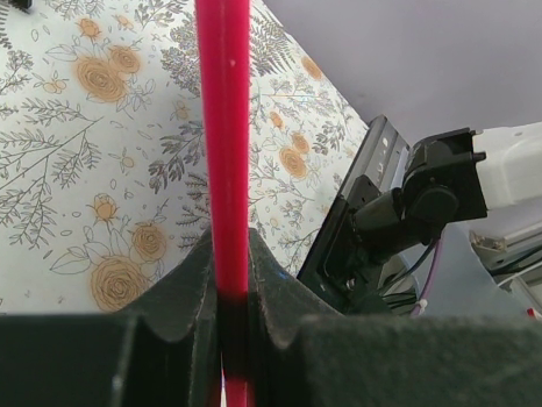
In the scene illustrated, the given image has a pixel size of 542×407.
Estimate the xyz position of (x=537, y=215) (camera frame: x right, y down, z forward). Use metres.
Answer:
(0.404, 0.018, 0.717)

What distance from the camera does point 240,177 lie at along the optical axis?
0.241 ft

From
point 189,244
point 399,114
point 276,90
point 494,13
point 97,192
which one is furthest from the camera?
point 399,114

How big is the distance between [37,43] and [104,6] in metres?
0.10

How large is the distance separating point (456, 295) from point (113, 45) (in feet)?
1.70

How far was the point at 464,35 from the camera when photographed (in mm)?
631

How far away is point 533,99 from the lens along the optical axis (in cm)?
64.8

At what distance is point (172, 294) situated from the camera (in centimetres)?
9.0

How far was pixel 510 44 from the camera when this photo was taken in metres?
0.62

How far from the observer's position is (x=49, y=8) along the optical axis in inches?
13.72

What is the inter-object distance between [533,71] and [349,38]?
252mm

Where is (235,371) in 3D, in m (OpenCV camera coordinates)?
(-0.008, 0.039, 0.108)

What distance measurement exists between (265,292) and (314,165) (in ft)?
1.44

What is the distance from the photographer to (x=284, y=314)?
8.0cm

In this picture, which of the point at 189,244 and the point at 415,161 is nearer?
the point at 189,244

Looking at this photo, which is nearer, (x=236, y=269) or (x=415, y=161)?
(x=236, y=269)

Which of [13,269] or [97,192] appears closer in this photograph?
[13,269]

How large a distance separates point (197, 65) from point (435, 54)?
0.38 metres

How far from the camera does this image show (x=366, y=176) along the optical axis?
1.943 ft

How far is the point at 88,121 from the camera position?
0.33 meters

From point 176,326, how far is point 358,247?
16.84 inches

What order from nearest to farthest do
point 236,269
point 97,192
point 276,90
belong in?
point 236,269, point 97,192, point 276,90

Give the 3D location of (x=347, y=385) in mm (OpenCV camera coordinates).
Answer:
(6, 14, 35)
